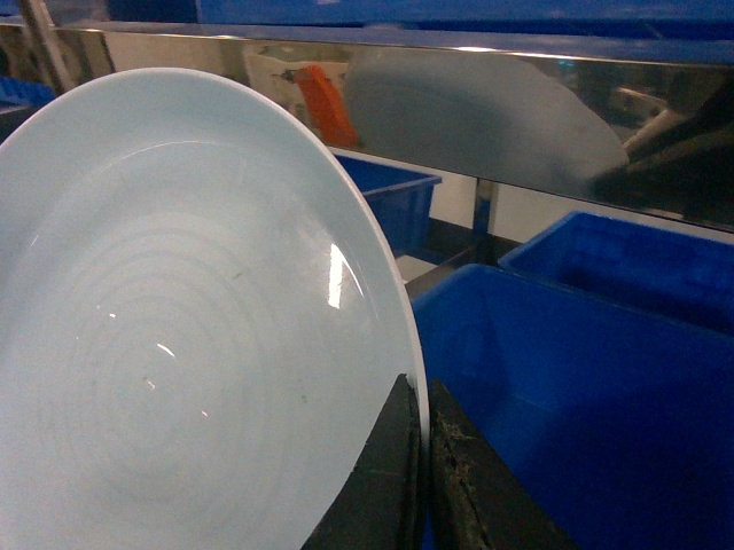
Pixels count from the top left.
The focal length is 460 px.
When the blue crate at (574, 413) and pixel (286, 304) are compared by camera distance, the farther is the blue crate at (574, 413).
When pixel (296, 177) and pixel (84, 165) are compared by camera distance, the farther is pixel (84, 165).
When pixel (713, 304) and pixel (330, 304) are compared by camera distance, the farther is pixel (713, 304).
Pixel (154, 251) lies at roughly 13.6 centimeters from the camera.
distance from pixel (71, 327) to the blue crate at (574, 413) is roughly 56.0 centimeters
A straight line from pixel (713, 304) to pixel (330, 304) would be 92.1 centimeters long.
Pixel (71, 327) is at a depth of 14.3 centimeters.
